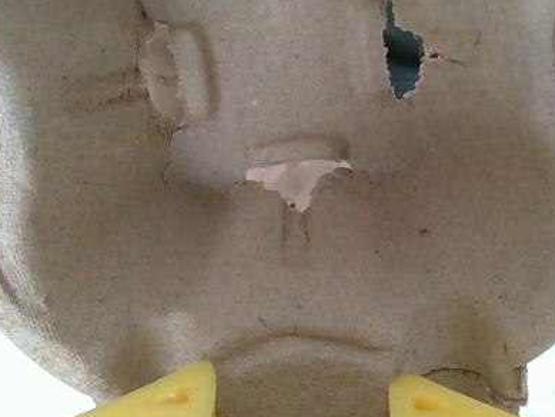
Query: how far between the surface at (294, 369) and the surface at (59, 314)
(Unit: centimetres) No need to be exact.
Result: 4 cm.
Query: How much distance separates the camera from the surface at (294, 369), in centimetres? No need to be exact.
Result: 9 cm.
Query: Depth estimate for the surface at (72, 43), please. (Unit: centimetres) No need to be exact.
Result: 8 cm.
